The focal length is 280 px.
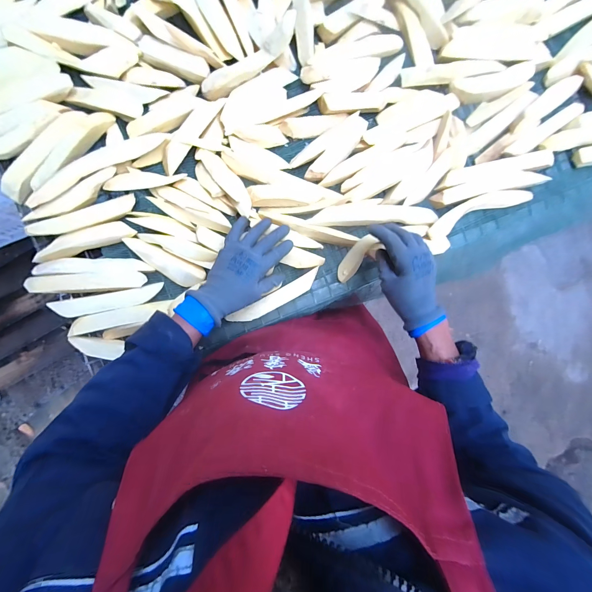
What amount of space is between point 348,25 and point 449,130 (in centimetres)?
25.2

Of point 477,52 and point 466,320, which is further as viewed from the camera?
point 466,320

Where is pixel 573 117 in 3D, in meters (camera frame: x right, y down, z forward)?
(0.506, -0.325, 0.503)

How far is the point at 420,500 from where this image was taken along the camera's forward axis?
0.162 m

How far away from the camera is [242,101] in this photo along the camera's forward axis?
46.9cm

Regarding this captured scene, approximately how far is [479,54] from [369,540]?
0.708 m

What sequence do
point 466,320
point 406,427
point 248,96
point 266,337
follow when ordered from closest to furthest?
point 406,427
point 266,337
point 248,96
point 466,320

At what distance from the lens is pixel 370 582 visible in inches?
4.44

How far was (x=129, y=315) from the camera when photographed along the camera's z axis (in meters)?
0.473

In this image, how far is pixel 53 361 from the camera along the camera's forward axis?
1.275m

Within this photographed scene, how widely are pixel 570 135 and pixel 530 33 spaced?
192mm

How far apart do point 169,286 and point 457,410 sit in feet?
1.606

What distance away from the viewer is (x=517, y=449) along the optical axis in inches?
12.91

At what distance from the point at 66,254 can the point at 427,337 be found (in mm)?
597

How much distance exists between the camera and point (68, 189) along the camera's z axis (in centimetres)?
45.4

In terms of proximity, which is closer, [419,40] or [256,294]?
[256,294]

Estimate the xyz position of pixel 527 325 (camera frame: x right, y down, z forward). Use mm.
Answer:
(1188, 152, 1416)

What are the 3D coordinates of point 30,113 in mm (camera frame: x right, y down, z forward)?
(-419, -288, 437)

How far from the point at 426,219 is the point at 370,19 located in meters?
0.353

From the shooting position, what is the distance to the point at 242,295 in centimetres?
41.4

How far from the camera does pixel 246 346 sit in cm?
38.4

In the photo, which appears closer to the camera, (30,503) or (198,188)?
(30,503)

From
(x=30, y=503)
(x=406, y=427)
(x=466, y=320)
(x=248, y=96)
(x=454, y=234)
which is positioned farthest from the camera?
(x=466, y=320)
